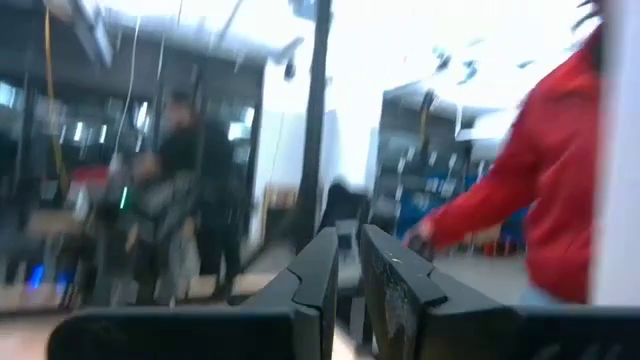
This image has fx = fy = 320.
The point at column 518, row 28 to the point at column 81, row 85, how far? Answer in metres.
~4.434 metres

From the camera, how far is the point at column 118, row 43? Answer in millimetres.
Maybe 3493 millimetres.

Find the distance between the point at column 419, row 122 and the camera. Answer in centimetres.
It's 467.8 centimetres away.

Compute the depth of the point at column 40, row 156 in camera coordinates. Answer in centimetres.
Its depth is about 333.7 centimetres.

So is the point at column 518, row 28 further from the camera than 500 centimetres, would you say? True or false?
False.

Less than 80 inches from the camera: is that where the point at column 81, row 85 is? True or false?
False.

